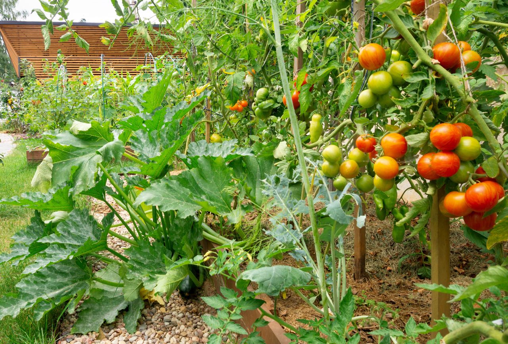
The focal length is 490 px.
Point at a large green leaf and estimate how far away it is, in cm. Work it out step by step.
Position in the image: (195, 190)
Edges: (136, 199), (233, 185)
Size in pixels = sqrt((233 - 136)**2 + (199 - 185)**2) = 98 px
True size ~ 30.4 cm
Depth = focal length * true size / size in pixels = 490 * 30.4 / 98 = 152.0 cm
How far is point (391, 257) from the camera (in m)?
1.88
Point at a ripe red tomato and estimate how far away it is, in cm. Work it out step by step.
Position in the image: (482, 197)
Edges: (466, 197), (498, 196)
Size in pixels = sqrt((498 - 466)**2 + (197 - 196)**2) = 32 px
True size ~ 5.8 cm
Depth = focal length * true size / size in pixels = 490 * 5.8 / 32 = 88.8 cm
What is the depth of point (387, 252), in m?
1.91
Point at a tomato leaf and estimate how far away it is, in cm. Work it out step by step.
Position in the image: (438, 25)
Edges: (429, 44), (445, 5)
Size in pixels = sqrt((445 - 429)**2 + (44 - 5)**2) = 42 px
True size ~ 8.2 cm
Depth = focal length * true size / size in pixels = 490 * 8.2 / 42 = 95.7 cm
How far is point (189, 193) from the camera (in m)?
1.49
